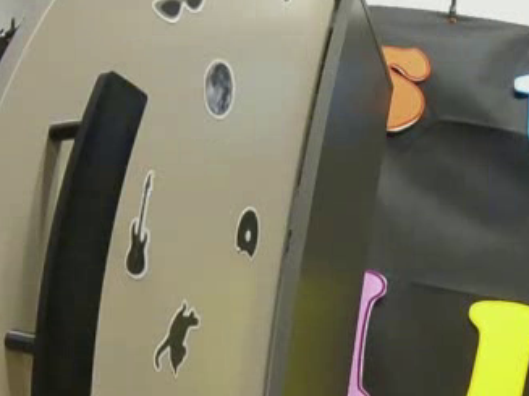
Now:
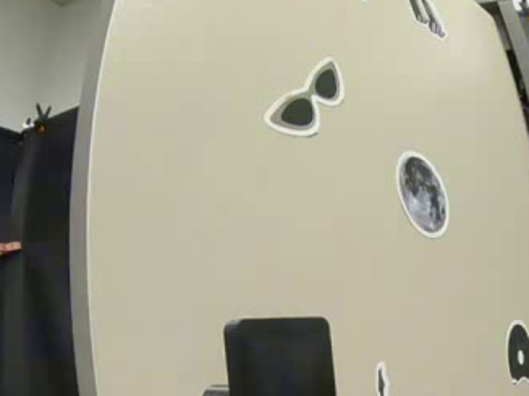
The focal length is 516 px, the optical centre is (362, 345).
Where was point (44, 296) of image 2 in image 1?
out of view
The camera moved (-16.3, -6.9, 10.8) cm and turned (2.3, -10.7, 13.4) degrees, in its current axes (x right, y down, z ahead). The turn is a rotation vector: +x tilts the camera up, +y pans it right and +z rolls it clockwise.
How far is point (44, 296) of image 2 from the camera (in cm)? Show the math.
In image 1: out of view, so can't triangulate
Depth by eye ≈ 108.9 cm
